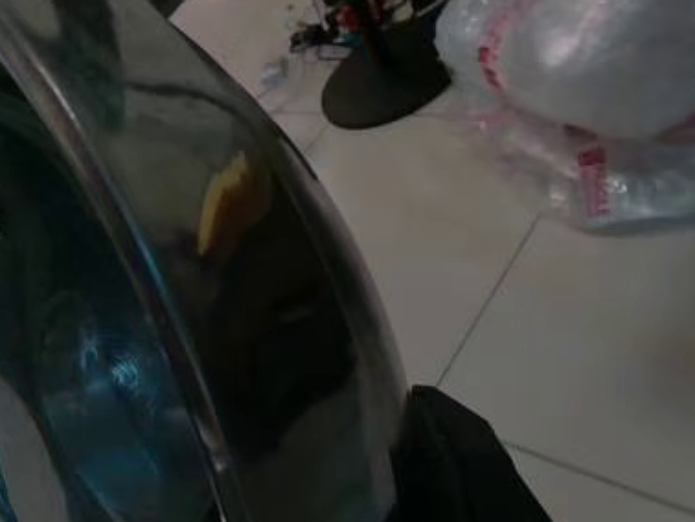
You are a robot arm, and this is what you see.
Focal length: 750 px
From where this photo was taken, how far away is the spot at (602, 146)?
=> ~39.4 in
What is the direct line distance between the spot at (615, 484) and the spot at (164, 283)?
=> ~33.9 in
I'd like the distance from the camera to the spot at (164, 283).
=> ~2.3 in
